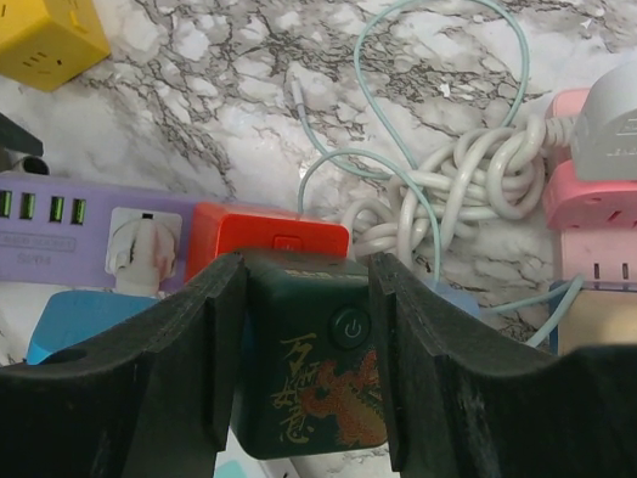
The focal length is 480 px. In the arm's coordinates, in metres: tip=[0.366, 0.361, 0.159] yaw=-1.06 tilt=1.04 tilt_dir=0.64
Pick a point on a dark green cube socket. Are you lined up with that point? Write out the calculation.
Dark green cube socket: pixel (306, 358)
Going straight down, the gripper lands at: (308, 265)
Offset right in the image ≈ 0.002 m
Offset up in the image ≈ -0.027 m
Image right, in the arm's axes = (cos(yaw), sin(yaw)) = (cos(-1.06), sin(-1.06)) = (0.489, -0.872)
Image up, in the arm's axes = (-sin(yaw), cos(yaw)) = (0.872, 0.489)
Move = offset right × image right + offset up × image up = 0.002 × (0.489, -0.872) + (-0.027) × (0.872, 0.489) = (-0.023, -0.015) m
Target = tip + move = (0.366, 0.361) + (-0.023, -0.015) = (0.343, 0.346) m
Distance to move = √((-0.023)² + (-0.015)²) = 0.027 m
Lined up (within 0.02 m)? 0.027 ≥ 0.02, so no
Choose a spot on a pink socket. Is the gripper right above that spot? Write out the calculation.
Pink socket: pixel (629, 212)
Going straight down, the gripper lands at: (308, 265)
Offset right in the image ≈ 0.121 m
Offset up in the image ≈ 0.022 m
Image right, in the arm's axes = (cos(yaw), sin(yaw)) = (cos(-1.06), sin(-1.06)) = (0.489, -0.872)
Image up, in the arm's axes = (-sin(yaw), cos(yaw)) = (0.872, 0.489)
Move = offset right × image right + offset up × image up = 0.121 × (0.489, -0.872) + 0.022 × (0.872, 0.489) = (0.078, -0.095) m
Target = tip + move = (0.366, 0.361) + (0.078, -0.095) = (0.444, 0.266) m
Distance to move = √(0.078² + (-0.095)²) = 0.123 m
Lined up (within 0.02 m)? 0.123 ≥ 0.02, so no
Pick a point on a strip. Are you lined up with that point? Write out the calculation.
Strip: pixel (39, 230)
Going straight down, the gripper lands at: (308, 265)
Offset right in the image ≈ -0.143 m
Offset up in the image ≈ 0.019 m
Image right, in the arm's axes = (cos(yaw), sin(yaw)) = (cos(-1.06), sin(-1.06)) = (0.489, -0.872)
Image up, in the arm's axes = (-sin(yaw), cos(yaw)) = (0.872, 0.489)
Move = offset right × image right + offset up × image up = -0.143 × (0.489, -0.872) + 0.019 × (0.872, 0.489) = (-0.053, 0.134) m
Target = tip + move = (0.366, 0.361) + (-0.053, 0.134) = (0.313, 0.495) m
Distance to move = √((-0.053)² + 0.134²) = 0.144 m
Lined up (within 0.02 m)? 0.144 ≥ 0.02, so no
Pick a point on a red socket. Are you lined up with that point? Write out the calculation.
Red socket: pixel (270, 234)
Going straight down, the gripper lands at: (308, 265)
Offset right in the image ≈ -0.026 m
Offset up in the image ≈ 0.013 m
Image right, in the arm's axes = (cos(yaw), sin(yaw)) = (cos(-1.06), sin(-1.06)) = (0.489, -0.872)
Image up, in the arm's axes = (-sin(yaw), cos(yaw)) = (0.872, 0.489)
Move = offset right × image right + offset up × image up = -0.026 × (0.489, -0.872) + 0.013 × (0.872, 0.489) = (-0.001, 0.029) m
Target = tip + move = (0.366, 0.361) + (-0.001, 0.029) = (0.365, 0.390) m
Distance to move = √((-0.001)² + 0.029²) = 0.029 m
Lined up (within 0.02 m)? 0.029 ≥ 0.02, so no
